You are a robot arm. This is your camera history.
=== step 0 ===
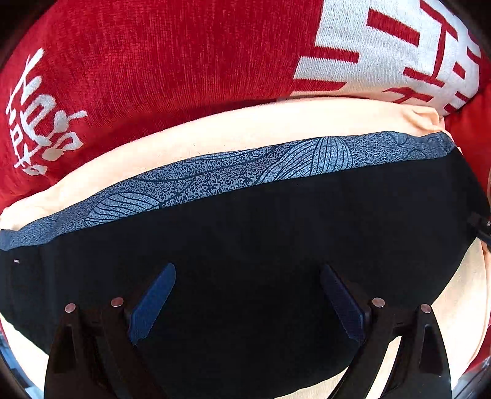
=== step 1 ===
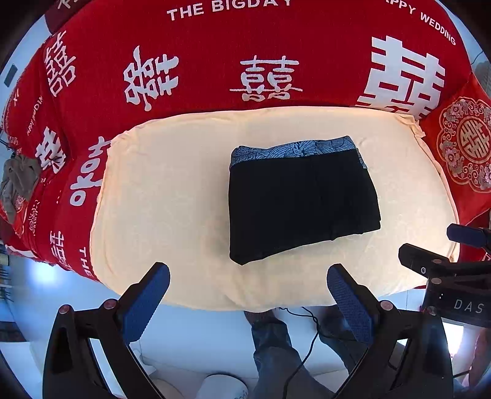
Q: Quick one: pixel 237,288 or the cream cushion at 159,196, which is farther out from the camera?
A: The cream cushion at 159,196.
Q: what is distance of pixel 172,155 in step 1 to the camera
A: Roughly 49 cm.
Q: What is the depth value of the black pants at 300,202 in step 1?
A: Roughly 34 cm.
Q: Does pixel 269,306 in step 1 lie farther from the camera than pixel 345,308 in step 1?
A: Yes.
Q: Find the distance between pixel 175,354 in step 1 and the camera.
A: Roughly 77 cm.
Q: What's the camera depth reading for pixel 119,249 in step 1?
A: Roughly 42 cm.
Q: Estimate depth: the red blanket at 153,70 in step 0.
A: Roughly 8 cm.
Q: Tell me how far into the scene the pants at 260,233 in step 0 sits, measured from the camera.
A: Roughly 12 cm.
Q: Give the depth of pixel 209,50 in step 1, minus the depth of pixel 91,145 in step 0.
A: 25 cm.
